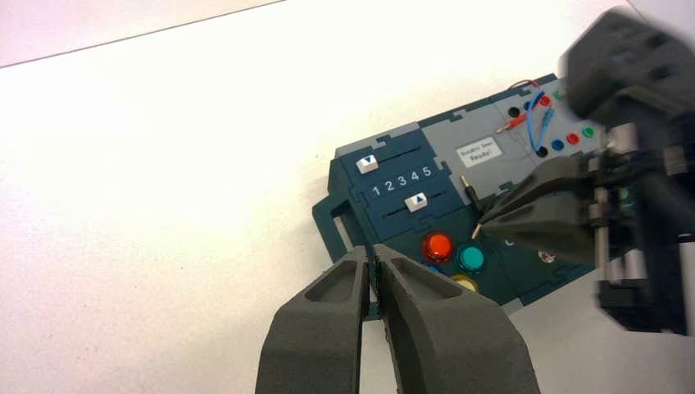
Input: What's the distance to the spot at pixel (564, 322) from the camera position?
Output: Close to 417 mm.
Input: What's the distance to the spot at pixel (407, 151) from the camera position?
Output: Close to 384 mm.
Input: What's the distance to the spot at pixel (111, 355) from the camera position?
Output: Close to 365 mm.
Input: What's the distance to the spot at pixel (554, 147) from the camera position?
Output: Close to 400 mm.
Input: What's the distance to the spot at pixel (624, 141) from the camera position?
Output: Close to 144 mm.
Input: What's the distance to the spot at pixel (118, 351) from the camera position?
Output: Close to 367 mm.
